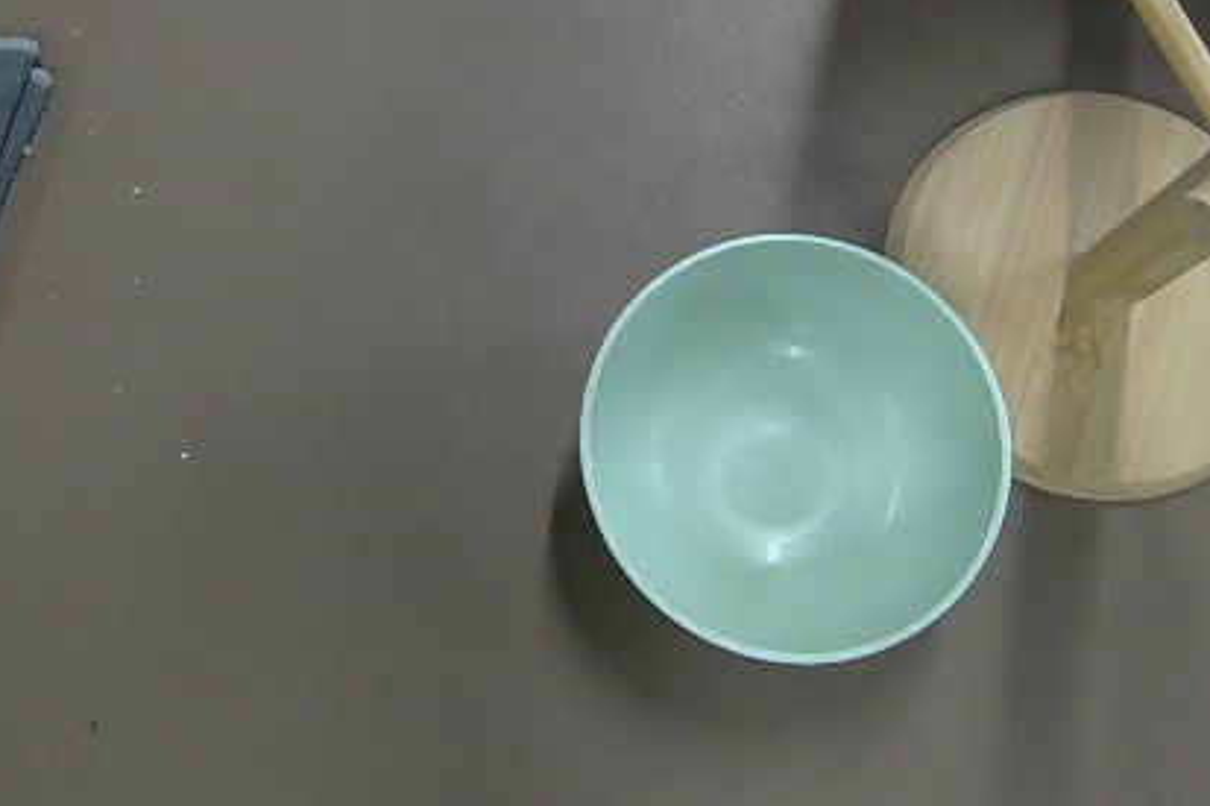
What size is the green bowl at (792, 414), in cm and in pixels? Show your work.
True size ≈ 13.4 cm
Edge pixels: (581, 448), (1009, 448)
Size in pixels = 1009 - 581 = 428 px
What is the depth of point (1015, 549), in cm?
46.8
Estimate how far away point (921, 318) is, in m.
0.441
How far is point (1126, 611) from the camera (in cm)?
46.2
